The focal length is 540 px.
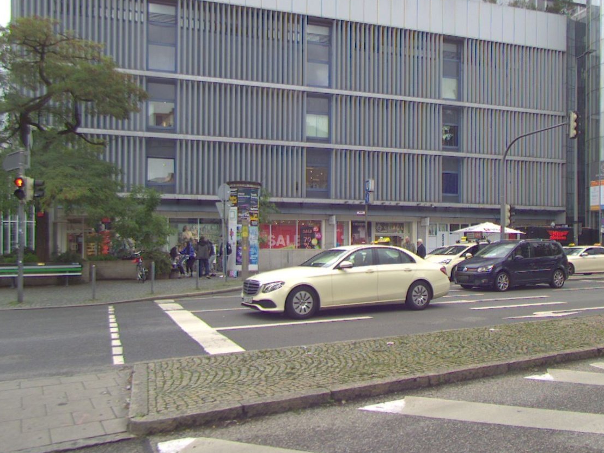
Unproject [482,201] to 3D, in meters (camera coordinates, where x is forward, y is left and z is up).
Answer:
(43.38, -14.84, 1.98)

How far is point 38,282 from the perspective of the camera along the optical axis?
19143 millimetres

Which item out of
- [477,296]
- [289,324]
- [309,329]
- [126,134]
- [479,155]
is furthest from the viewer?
[479,155]

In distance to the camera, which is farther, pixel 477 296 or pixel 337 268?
pixel 477 296

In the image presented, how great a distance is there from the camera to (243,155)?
39.2 metres

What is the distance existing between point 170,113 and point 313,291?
31955 mm

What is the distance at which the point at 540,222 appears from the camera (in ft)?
158

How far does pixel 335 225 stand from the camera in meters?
43.2

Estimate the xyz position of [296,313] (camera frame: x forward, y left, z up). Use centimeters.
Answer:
(1102, 12, -172)

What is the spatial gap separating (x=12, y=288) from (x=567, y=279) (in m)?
18.3

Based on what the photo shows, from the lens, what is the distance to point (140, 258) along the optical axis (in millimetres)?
21830

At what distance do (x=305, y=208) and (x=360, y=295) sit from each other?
96.0 feet

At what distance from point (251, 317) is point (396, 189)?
32524mm

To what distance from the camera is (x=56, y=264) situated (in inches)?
755

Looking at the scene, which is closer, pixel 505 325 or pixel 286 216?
pixel 505 325

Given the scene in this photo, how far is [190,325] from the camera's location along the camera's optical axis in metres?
9.60

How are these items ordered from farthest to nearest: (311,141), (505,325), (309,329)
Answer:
(311,141), (309,329), (505,325)

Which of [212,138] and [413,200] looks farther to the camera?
[413,200]

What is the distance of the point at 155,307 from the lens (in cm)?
1246

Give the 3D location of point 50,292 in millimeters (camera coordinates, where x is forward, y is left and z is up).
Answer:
(15815, 7191, -1837)

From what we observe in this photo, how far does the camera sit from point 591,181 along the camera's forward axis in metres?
42.4

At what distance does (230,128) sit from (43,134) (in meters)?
18.5

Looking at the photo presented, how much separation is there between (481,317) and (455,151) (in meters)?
34.8
